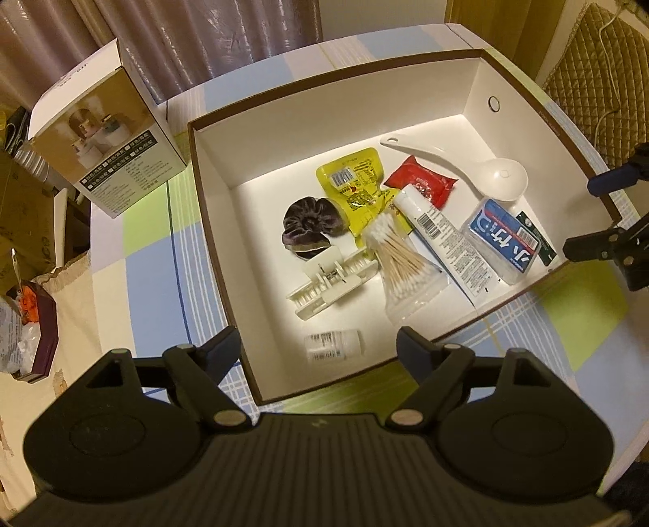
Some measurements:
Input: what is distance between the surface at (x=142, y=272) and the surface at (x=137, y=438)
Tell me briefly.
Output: Looks like 291 mm.
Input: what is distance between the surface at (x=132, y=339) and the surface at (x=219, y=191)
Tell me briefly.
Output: Looks like 183 mm.
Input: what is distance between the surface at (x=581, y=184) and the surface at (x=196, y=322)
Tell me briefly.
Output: Looks like 410 mm.
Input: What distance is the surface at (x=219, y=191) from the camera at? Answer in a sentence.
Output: Its depth is about 262 mm.
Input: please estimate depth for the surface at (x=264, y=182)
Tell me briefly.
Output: 315 mm, roughly.
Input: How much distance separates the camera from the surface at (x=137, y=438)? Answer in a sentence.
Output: The surface at (x=137, y=438) sits about 46 mm away.
